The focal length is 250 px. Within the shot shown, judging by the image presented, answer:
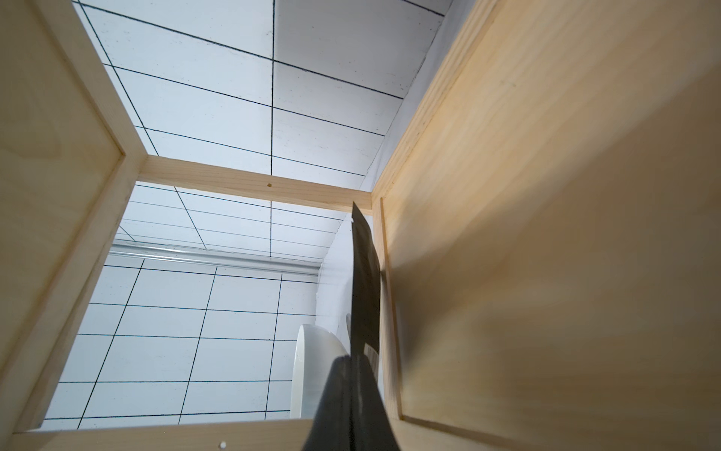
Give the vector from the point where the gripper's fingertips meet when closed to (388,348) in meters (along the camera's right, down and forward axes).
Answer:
(0.024, 0.023, 0.068)

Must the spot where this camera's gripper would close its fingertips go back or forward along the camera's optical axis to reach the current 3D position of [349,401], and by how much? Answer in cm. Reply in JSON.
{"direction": "back", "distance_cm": 2.4}

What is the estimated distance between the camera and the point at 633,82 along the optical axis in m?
0.060

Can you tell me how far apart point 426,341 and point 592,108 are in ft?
0.353

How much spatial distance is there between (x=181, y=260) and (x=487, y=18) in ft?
2.451

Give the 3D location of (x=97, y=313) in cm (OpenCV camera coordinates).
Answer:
(-56.8, 18.2, 56.3)

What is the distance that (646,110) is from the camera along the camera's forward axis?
5.8 cm

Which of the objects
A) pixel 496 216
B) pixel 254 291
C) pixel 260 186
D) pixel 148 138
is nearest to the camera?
pixel 496 216

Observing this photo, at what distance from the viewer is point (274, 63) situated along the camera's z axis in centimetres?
25.7

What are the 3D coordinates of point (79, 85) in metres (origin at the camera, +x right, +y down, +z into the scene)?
(-0.143, -0.069, 0.132)

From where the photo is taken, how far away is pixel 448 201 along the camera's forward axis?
128mm

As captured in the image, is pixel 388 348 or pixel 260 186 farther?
pixel 260 186

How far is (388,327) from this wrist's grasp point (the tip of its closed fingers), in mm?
80

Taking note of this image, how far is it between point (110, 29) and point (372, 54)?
0.800 ft

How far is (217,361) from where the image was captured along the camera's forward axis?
584 mm

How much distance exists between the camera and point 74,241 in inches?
5.42

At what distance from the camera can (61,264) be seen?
13.1cm

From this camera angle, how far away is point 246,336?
2.045 feet

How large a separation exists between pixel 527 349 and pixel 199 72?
0.341 meters

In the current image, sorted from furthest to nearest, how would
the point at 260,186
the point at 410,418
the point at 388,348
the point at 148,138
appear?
the point at 148,138 → the point at 260,186 → the point at 388,348 → the point at 410,418

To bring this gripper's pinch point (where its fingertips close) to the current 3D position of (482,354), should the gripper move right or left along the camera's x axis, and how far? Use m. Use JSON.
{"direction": "right", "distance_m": 0.048}

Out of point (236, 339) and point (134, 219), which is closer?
point (134, 219)

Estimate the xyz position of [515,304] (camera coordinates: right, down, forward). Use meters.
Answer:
(0.054, 0.024, 0.083)

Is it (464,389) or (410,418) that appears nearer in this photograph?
(464,389)

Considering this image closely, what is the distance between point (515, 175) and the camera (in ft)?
0.296

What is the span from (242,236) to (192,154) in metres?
0.255

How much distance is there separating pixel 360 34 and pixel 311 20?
0.045m
